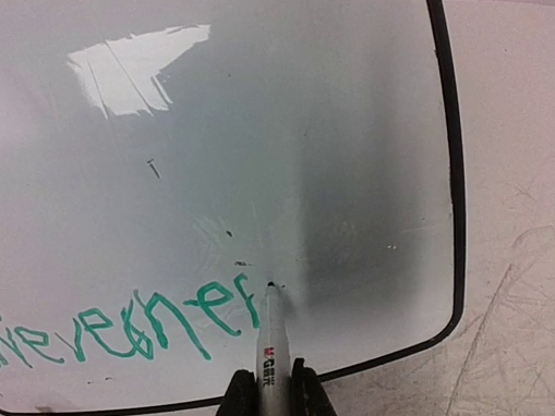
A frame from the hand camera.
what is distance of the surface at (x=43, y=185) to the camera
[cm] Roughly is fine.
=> 12
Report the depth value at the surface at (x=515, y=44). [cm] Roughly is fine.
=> 33
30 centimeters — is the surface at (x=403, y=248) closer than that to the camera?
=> Yes.
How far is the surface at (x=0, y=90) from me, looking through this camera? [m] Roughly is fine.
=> 0.11
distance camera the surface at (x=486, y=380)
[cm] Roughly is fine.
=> 17
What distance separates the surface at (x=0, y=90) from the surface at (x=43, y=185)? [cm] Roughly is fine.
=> 4
